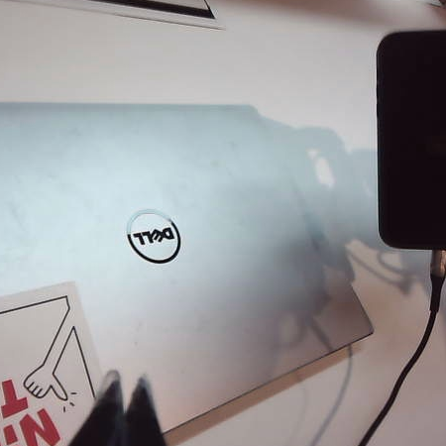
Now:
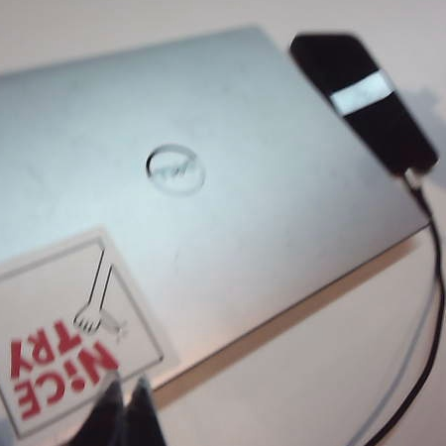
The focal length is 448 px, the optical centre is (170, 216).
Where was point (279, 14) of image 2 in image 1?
[274, 99]
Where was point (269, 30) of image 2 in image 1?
[262, 112]
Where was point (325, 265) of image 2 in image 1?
[276, 359]
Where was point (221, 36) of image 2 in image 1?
[219, 111]
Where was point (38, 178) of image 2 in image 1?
[17, 222]
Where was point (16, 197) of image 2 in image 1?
out of view
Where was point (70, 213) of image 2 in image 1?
[43, 264]
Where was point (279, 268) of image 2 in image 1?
[234, 355]
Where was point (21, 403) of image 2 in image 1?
out of view
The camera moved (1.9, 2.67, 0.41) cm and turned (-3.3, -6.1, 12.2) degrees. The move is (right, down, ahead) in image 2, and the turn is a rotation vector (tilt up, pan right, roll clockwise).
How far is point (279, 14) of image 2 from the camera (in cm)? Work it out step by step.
Same point in image 1: (274, 99)
Lens distortion: small
Corrected for the turn = (274, 99) rotated by (3.3, 6.1, -12.2) degrees = (296, 42)
Shift in y = 42 − 14 = 28 px
Pixels from centre = 42 − 216 = -174 px
Depth = (focal length × move down − pixels from centre × move ahead) / shift = (448 × 2.67 − (-174) × 0.41) / 28 = (1196.16 − (-71.34)) / 28 = 1267.5 / 28 = 45.3 cm
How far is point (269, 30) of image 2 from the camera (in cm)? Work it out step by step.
Same point in image 1: (262, 112)
Lens distortion: small
Corrected for the turn = (262, 112) rotated by (3.3, 6.1, -12.2) degrees = (286, 58)
Shift in y = 58 − 30 = 28 px
Pixels from centre = 58 − 216 = -158 px
Depth = (focal length × move down − pixels from centre × move ahead) / shift = (448 × 2.67 − (-158) × 0.41) / 28 = (1196.16 − (-64.78)) / 28 = 1260.94 / 28 = 45.0 cm
